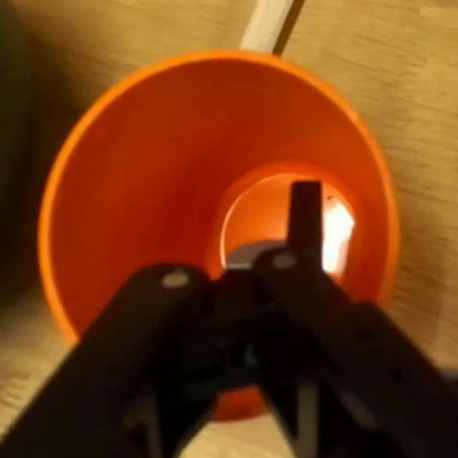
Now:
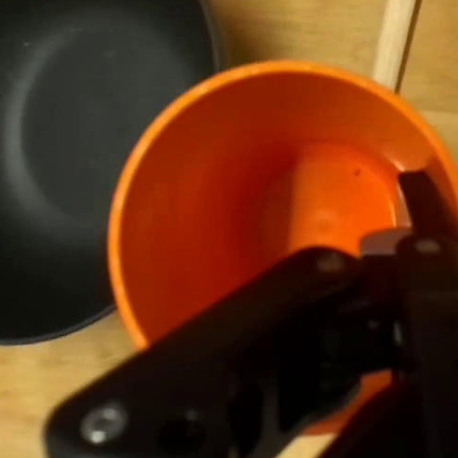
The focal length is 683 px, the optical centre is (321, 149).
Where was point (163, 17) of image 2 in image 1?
out of view
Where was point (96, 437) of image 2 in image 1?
on the gripper
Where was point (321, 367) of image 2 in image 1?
on the gripper
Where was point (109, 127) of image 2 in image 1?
out of view
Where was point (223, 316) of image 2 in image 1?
on the gripper
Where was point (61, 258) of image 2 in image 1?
out of view
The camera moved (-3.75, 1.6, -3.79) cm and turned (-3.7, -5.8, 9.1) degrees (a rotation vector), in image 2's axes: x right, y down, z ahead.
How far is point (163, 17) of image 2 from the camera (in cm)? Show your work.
Same point in image 1: out of view, so can't triangulate
Depth: about 29.5 cm
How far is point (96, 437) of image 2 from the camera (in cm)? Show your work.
Same point in image 1: it moves with the camera, so can't triangulate
Depth: about 8.2 cm
